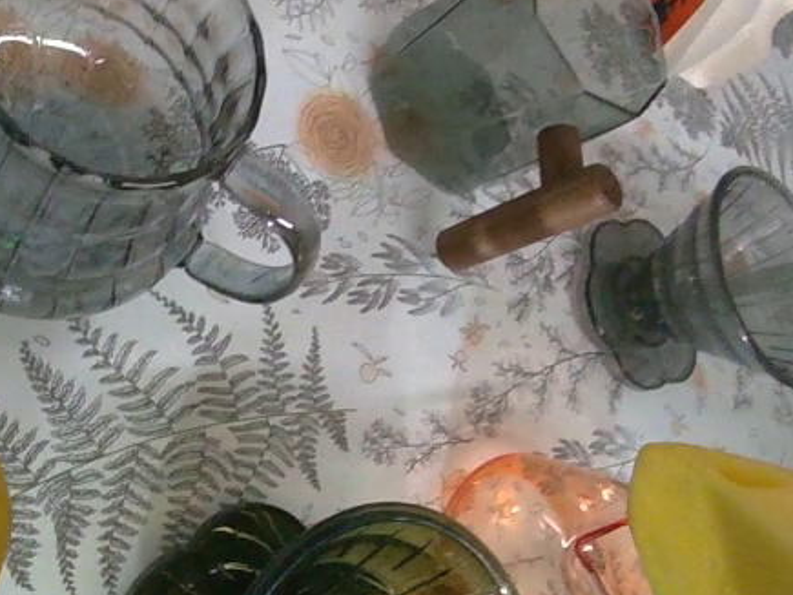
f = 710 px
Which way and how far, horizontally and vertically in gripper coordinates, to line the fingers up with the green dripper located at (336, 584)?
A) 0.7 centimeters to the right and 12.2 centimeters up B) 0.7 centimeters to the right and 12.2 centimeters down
B
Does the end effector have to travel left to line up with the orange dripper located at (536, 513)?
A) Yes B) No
B
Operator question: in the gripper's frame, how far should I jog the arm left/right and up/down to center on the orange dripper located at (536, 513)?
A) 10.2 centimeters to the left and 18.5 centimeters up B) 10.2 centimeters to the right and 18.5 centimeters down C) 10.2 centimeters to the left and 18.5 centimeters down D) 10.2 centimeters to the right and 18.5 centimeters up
B
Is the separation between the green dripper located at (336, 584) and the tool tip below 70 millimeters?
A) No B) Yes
A
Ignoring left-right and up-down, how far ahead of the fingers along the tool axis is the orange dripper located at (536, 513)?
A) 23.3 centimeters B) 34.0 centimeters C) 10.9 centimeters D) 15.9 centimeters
D
